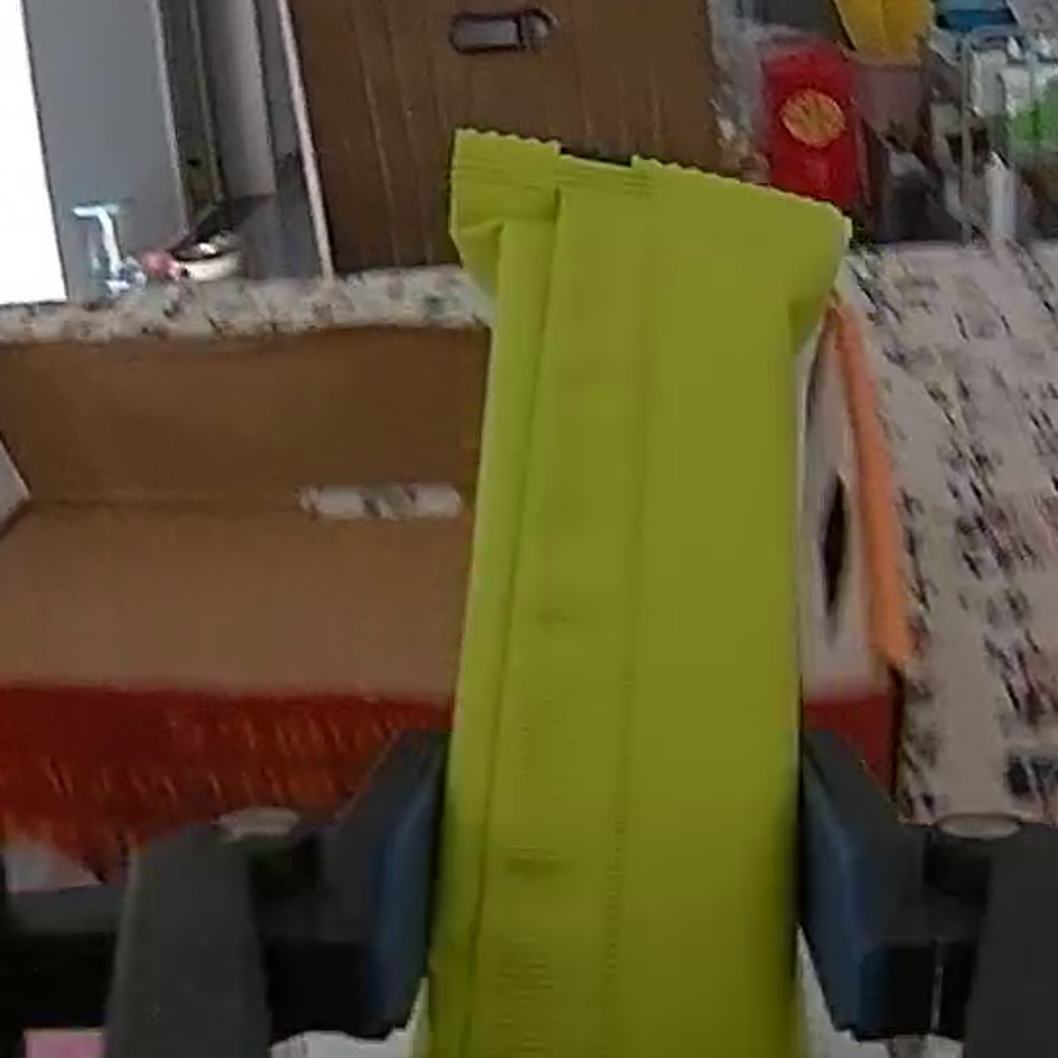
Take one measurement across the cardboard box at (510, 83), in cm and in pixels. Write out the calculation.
Actual span ≈ 36.9 cm
Edge pixels: (301, 107), (713, 61)
Span in the image = sqrt((713 - 301)^2 + (107 - 61)^2) = 415 px
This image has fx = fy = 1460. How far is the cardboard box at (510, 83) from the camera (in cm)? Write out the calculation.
Distance = focal length * actual span / span in the image = 1460 * 36.9 / 415 = 129.8 cm
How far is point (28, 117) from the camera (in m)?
2.686
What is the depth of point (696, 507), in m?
0.130
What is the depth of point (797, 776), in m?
0.118
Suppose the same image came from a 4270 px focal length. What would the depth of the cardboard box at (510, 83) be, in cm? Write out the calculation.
Distance = focal length * actual span / span in the image = 4270 * 36.9 / 415 = 379.7 cm
